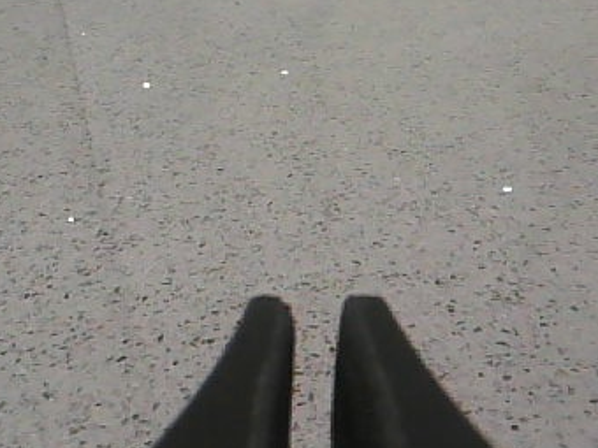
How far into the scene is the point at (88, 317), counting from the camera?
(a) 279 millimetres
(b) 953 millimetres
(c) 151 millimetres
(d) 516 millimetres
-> (a)
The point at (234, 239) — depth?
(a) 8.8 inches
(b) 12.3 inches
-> (b)
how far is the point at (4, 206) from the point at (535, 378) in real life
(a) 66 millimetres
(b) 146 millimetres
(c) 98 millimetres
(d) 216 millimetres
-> (d)
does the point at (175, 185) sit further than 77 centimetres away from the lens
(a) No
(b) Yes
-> (a)
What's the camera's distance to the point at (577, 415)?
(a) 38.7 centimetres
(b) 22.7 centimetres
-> (b)
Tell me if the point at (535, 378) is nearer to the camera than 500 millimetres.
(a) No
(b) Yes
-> (b)
